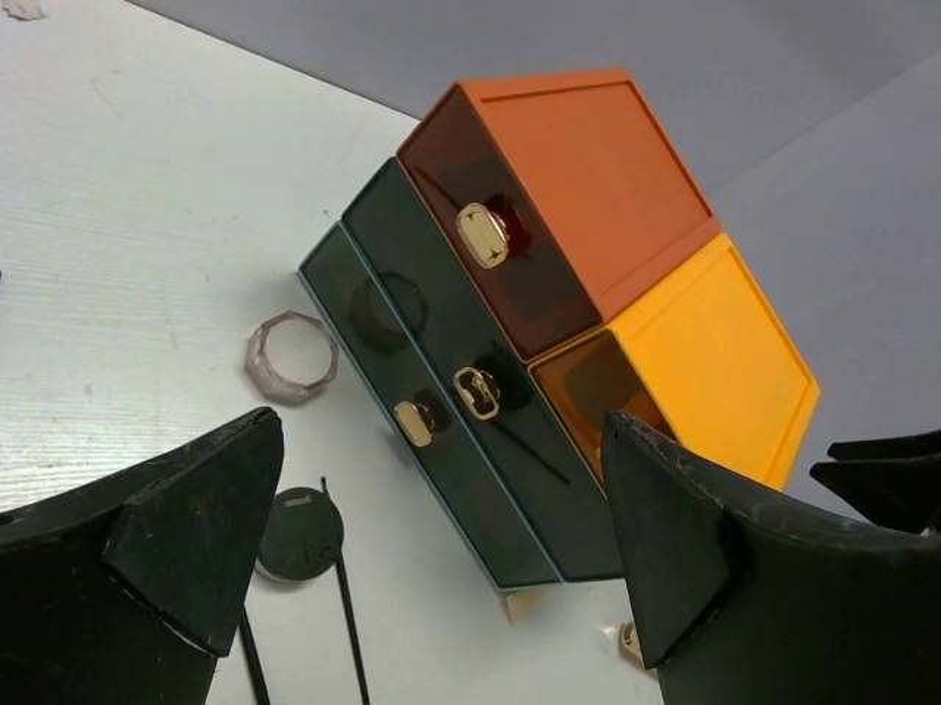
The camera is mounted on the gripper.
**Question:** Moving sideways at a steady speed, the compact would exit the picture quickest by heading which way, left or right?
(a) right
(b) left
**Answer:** (b)

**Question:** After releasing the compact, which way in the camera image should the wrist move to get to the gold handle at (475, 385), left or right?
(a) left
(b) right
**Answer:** (b)

